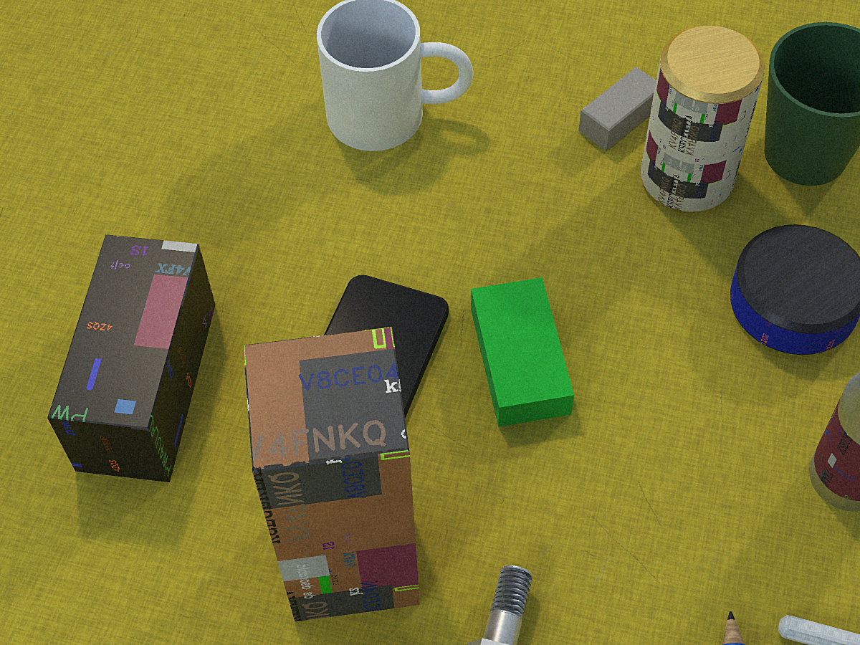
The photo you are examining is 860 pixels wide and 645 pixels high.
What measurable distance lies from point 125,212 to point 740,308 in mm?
428

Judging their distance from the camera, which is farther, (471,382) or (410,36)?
(410,36)

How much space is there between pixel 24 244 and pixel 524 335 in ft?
1.17

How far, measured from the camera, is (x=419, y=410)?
894 mm

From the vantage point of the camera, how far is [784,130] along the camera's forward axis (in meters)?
0.94

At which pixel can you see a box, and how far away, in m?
(334, 471), 0.662 m

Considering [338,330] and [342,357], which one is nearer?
[342,357]

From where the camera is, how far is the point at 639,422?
0.89m

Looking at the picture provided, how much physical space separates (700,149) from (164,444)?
0.39 metres

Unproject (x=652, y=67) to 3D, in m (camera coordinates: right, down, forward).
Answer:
(0.167, -0.191, 1.046)

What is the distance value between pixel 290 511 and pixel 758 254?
0.38 m

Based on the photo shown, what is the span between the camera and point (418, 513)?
33.67 inches

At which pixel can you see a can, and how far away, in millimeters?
(797, 289), 896 millimeters

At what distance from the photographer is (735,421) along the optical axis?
2.904 feet

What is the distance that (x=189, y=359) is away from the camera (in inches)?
34.86

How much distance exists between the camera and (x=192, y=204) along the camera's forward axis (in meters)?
0.98

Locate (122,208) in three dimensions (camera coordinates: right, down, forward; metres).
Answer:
(-0.216, -0.080, 0.984)

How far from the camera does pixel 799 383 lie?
2.949 ft

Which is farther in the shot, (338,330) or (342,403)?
(338,330)
